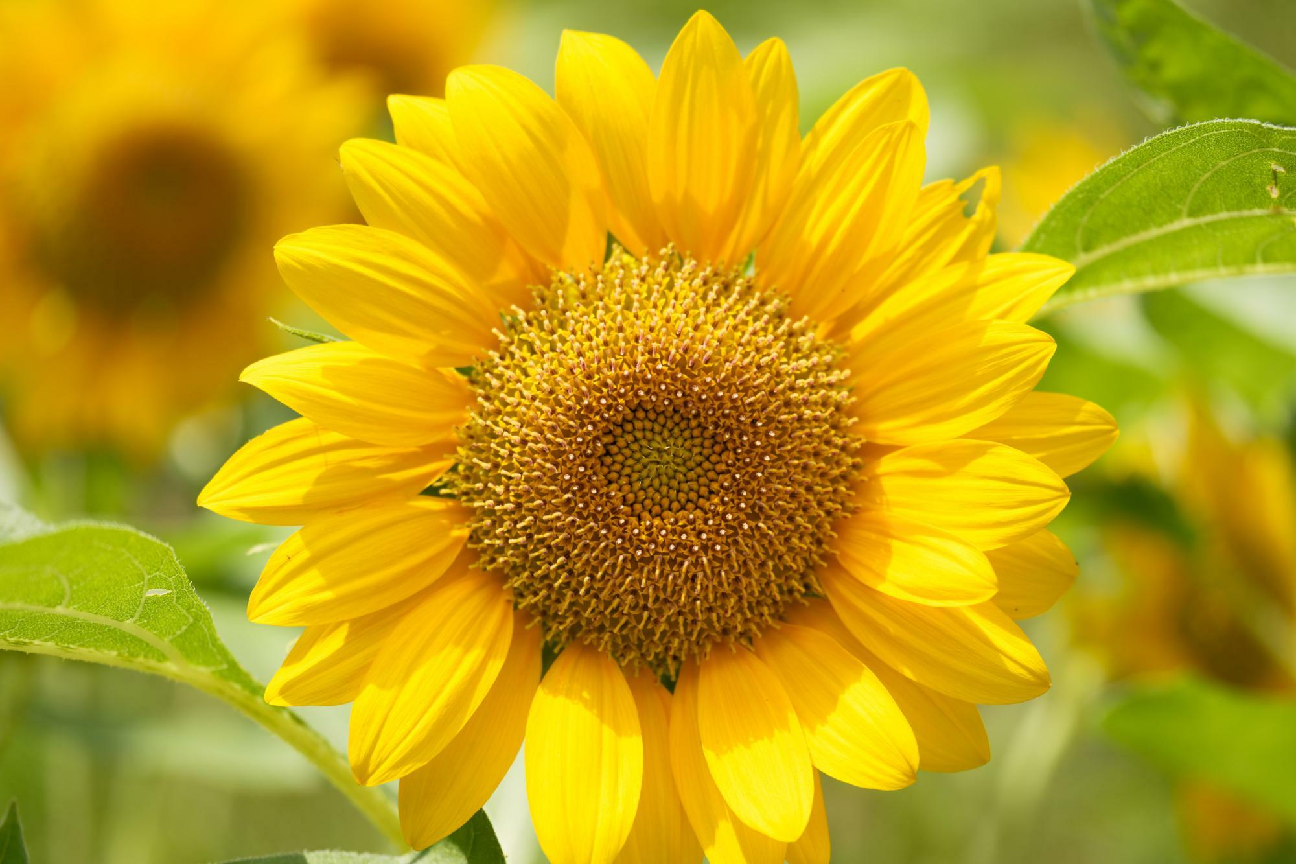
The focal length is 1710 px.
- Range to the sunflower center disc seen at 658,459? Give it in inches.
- 11.0 inches.
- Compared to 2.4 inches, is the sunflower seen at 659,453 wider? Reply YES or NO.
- YES.
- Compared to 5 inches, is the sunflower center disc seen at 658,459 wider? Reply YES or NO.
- NO.
